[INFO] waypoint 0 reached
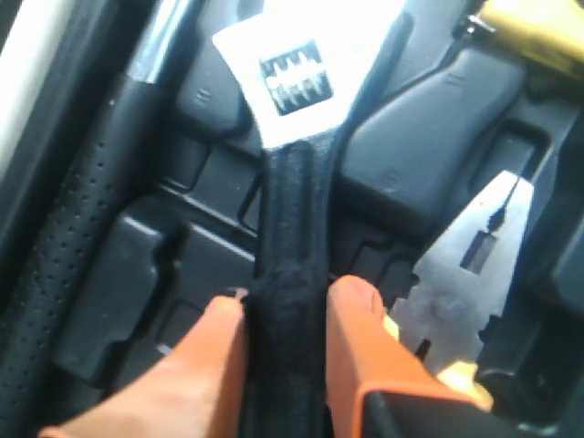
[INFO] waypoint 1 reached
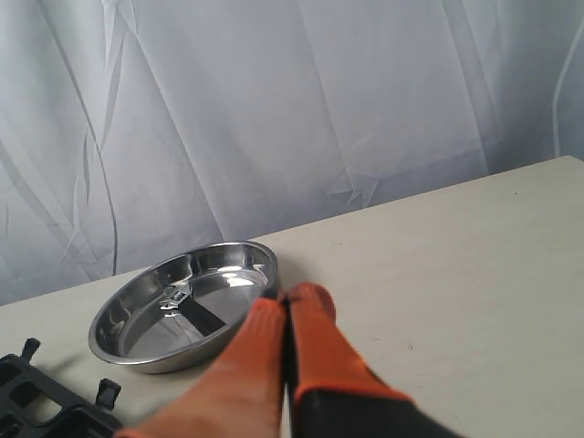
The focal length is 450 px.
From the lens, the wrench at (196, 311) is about 21.8 inches away.
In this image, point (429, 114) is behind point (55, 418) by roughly 11.1 inches.
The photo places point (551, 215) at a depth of 20.4 inches.
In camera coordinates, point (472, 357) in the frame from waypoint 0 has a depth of 4.6 inches.
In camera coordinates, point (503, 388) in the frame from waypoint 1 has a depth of 13.3 inches.
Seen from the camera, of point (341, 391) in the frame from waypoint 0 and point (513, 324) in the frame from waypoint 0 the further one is point (513, 324) in the frame from waypoint 0.
